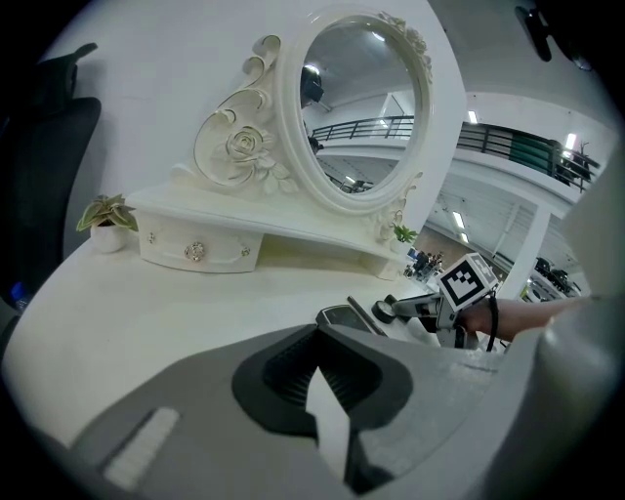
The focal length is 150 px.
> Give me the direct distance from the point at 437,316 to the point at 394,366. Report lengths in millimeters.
I get 238 millimetres.
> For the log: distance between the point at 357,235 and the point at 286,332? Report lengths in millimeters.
Approximately 420 millimetres.
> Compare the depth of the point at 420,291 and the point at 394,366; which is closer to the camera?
That's the point at 394,366.
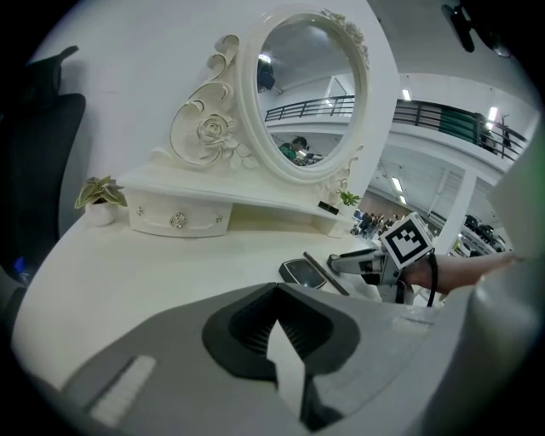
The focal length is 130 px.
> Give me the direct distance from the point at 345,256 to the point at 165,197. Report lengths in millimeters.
I get 350 millimetres.
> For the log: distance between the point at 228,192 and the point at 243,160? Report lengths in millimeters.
Approximately 137 millimetres.
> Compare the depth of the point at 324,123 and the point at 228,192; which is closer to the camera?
That's the point at 228,192.
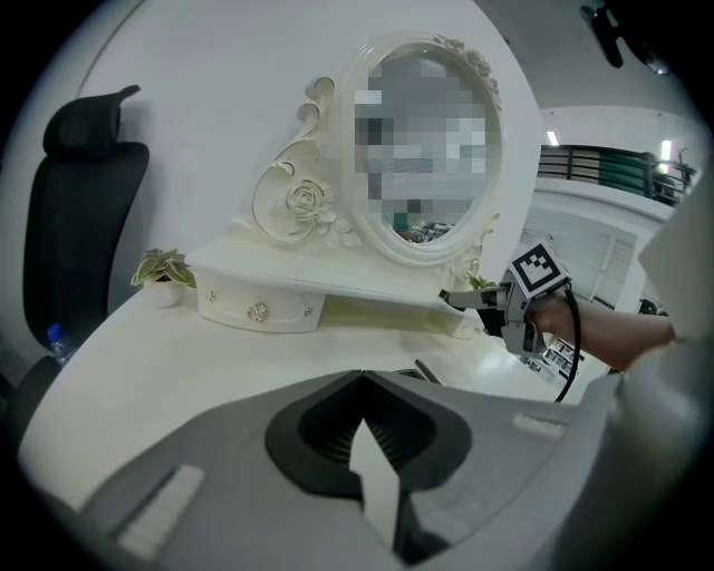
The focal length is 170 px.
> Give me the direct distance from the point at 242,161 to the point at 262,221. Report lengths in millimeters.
I get 161 millimetres.
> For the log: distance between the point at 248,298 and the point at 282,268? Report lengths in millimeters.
Approximately 59 millimetres.
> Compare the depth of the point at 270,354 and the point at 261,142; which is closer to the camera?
That's the point at 270,354.
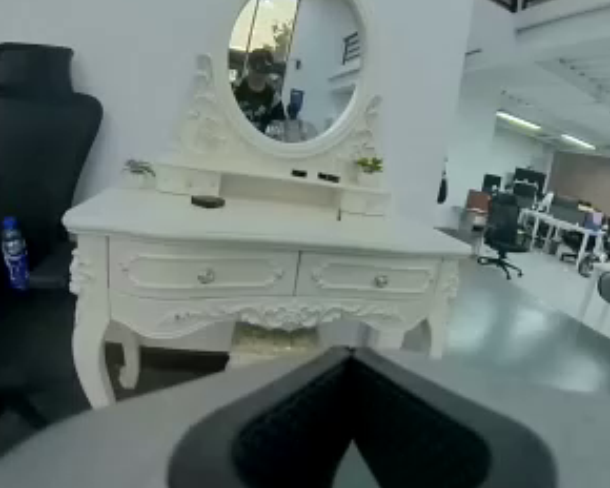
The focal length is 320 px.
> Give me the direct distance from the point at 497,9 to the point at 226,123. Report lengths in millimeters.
I get 3344 millimetres.
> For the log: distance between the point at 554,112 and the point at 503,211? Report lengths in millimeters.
Approximately 1973 millimetres.
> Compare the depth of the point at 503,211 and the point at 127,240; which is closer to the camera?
That's the point at 127,240.
